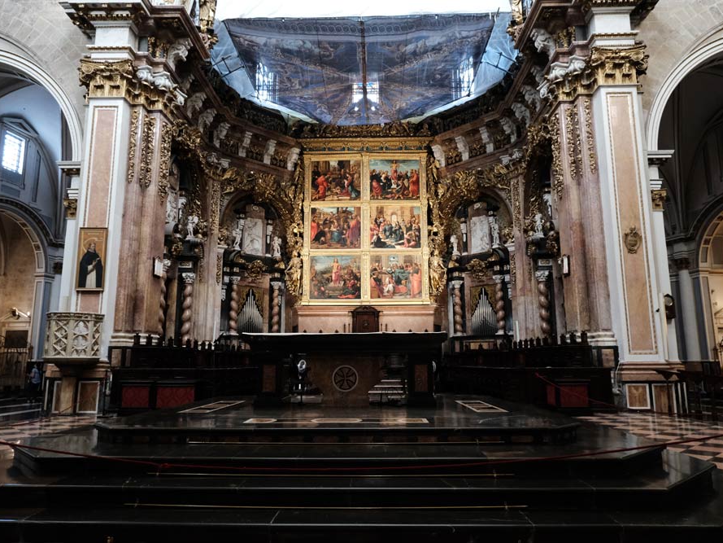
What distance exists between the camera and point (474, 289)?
19720mm

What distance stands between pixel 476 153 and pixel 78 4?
13342 millimetres

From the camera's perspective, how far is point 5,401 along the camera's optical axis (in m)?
15.0

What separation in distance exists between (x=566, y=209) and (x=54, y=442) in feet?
37.2

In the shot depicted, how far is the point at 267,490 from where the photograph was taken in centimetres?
424

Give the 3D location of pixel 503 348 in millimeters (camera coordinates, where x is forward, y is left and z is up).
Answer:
(16033, -4318, -2333)

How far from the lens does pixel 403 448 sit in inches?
209

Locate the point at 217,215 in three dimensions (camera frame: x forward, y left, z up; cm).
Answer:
(1803, 495, 193)

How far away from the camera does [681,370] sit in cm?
1059

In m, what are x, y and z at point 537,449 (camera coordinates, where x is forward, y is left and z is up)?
(5.22, -1.75, -1.77)

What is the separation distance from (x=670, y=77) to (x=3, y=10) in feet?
55.1

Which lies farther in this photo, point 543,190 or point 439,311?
point 439,311

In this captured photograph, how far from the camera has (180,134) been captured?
14371 mm

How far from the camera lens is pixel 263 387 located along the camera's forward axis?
8.42 m

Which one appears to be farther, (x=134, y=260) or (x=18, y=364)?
(x=18, y=364)

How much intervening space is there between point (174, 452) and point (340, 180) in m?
16.4

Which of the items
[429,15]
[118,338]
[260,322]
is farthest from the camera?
[260,322]

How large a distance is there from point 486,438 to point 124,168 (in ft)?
33.5

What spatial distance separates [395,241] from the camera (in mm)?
19927

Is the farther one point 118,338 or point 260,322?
point 260,322

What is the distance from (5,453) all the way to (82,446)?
163 centimetres

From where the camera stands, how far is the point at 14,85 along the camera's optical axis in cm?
1710

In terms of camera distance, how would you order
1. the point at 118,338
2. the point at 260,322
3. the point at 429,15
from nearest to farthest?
the point at 118,338
the point at 429,15
the point at 260,322
